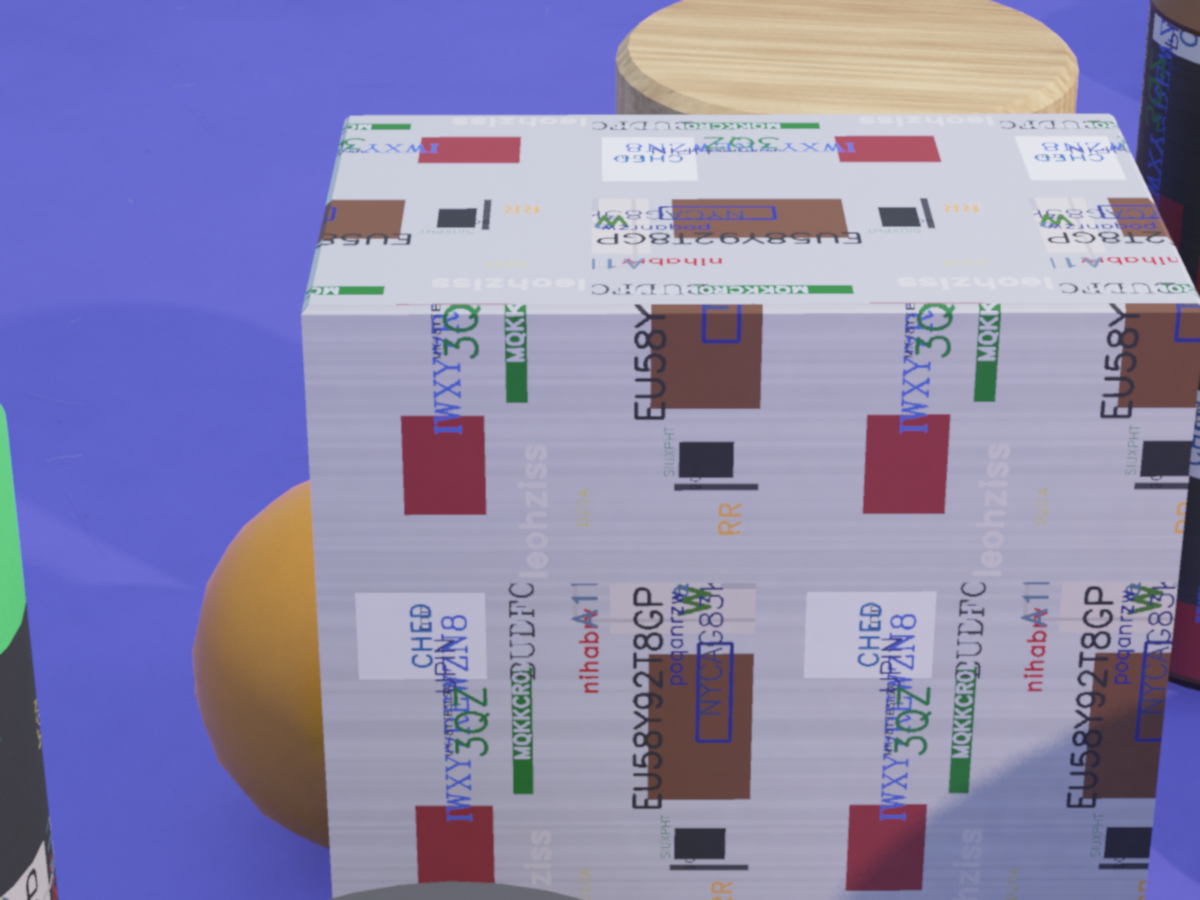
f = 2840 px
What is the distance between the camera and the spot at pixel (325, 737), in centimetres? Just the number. 34.0
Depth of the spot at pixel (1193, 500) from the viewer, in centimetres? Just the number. 52.2
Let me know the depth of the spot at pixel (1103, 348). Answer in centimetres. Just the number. 31.7
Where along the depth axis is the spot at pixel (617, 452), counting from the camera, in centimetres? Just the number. 32.3
